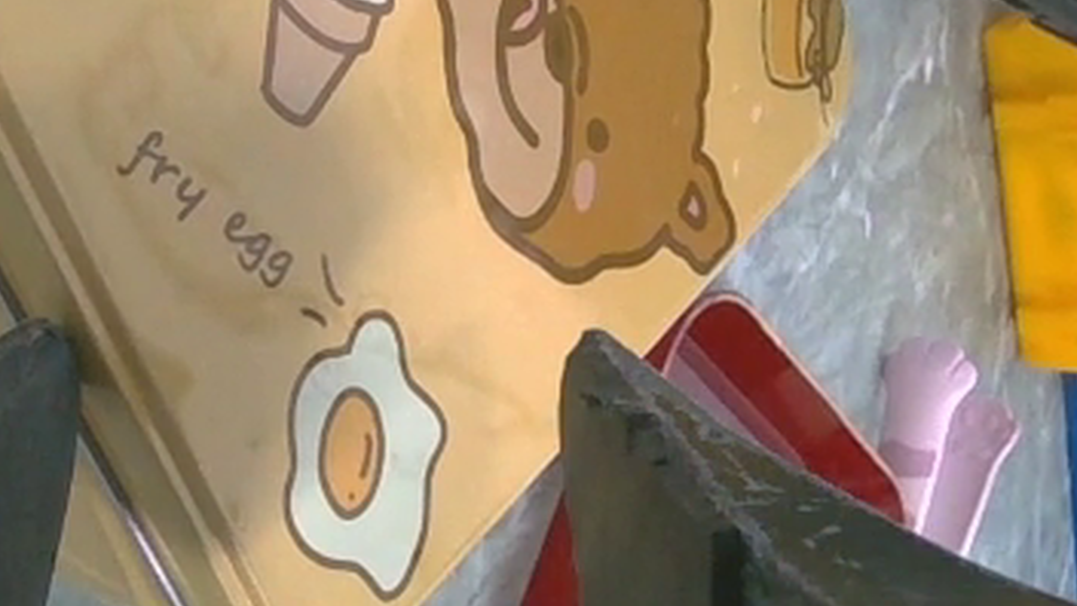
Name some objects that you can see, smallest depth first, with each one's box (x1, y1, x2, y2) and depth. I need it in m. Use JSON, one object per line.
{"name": "pink plastic object", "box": [881, 340, 979, 529], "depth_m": 0.439}
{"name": "pink plastic object", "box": [915, 395, 1019, 554], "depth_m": 0.453}

